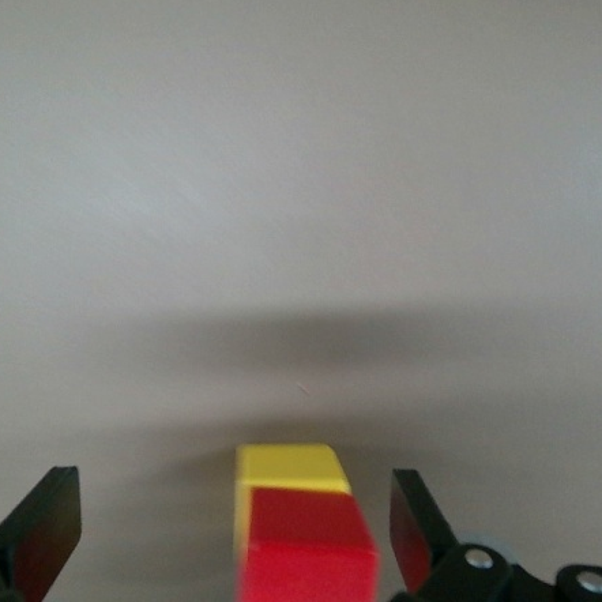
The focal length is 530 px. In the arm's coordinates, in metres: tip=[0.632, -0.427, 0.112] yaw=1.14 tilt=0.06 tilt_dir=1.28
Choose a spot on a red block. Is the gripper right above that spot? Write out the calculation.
Red block: at (312, 550)
Going straight down, the gripper lands at: (238, 377)
Gap right in the picture ≈ 0.025 m
Gap up in the picture ≈ -0.033 m
Picture right, in the arm's axes = (cos(yaw), sin(yaw)) = (cos(1.14), sin(1.14)) = (0.418, 0.909)
Picture up, in the arm's axes = (-sin(yaw), cos(yaw)) = (-0.909, 0.418)
Move = gap right × picture right + gap up × picture up = 0.025 × (0.418, 0.909) + (-0.033) × (-0.909, 0.418) = (0.040, 0.009) m
New position = tip + move = (0.632, -0.427) + (0.040, 0.009) = (0.672, -0.418) m
Distance to move = √(0.040² + 0.009²) = 0.041 m
Lined up (within 0.02 m)? 0.041 ≥ 0.02, so no
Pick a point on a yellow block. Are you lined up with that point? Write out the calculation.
Yellow block: at (307, 466)
Going straight down, the gripper lands at: (238, 377)
Gap right in the picture ≈ 0.033 m
Gap up in the picture ≈ -0.039 m
Picture right, in the arm's axes = (cos(yaw), sin(yaw)) = (cos(1.14), sin(1.14)) = (0.418, 0.909)
Picture up, in the arm's axes = (-sin(yaw), cos(yaw)) = (-0.909, 0.418)
Move = gap right × picture right + gap up × picture up = 0.033 × (0.418, 0.909) + (-0.039) × (-0.909, 0.418) = (0.049, 0.014) m
New position = tip + move = (0.632, -0.427) + (0.049, 0.014) = (0.681, -0.413) m
Distance to move = √(0.049² + 0.014²) = 0.051 m
Lined up (within 0.02 m)? 0.051 ≥ 0.02, so no
